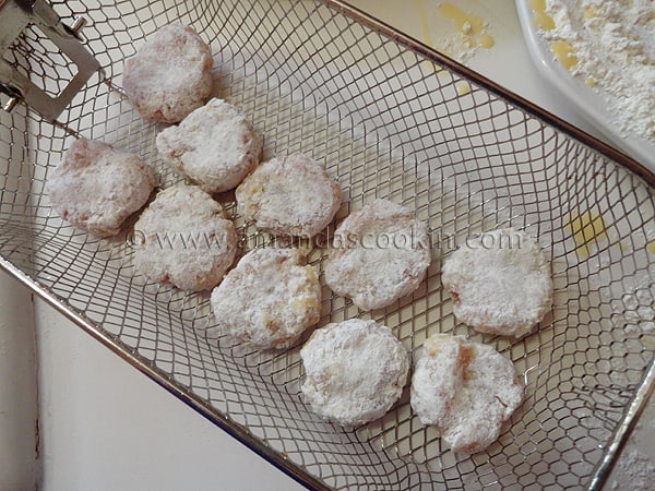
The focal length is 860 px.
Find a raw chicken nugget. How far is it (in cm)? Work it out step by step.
Position in the image: (464, 391)
Edge pixels: (430, 336), (495, 440)
Size in the image = sqrt((495 - 430)**2 + (440 - 336)**2) = 123 px
Real size ~ 4.6 cm
Distance = focal length * real size / size in the image = 860 * 4.6 / 123 = 32.2 cm
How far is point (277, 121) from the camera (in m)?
0.39
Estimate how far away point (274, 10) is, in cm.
40.3
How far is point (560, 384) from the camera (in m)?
0.34
